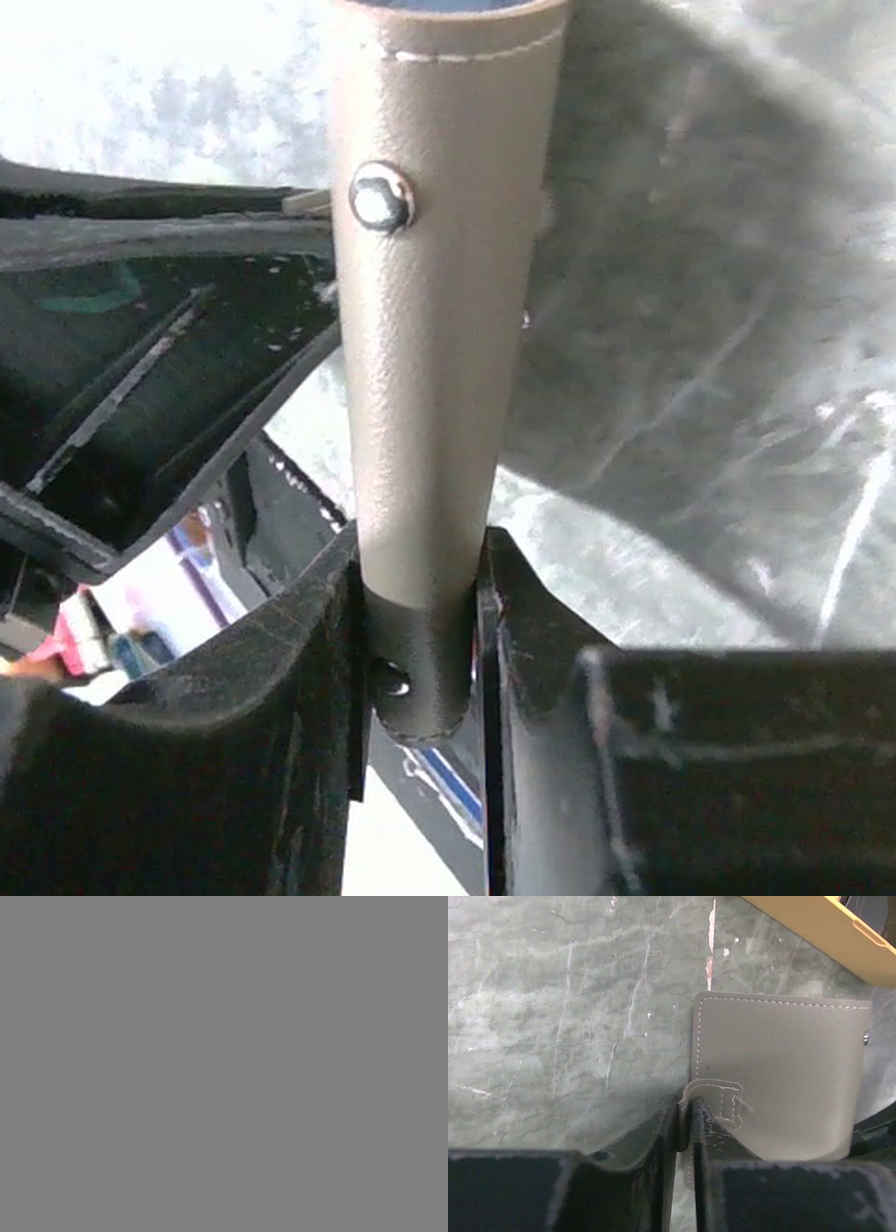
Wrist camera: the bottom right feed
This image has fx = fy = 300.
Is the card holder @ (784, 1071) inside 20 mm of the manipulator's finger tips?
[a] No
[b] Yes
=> [a] No
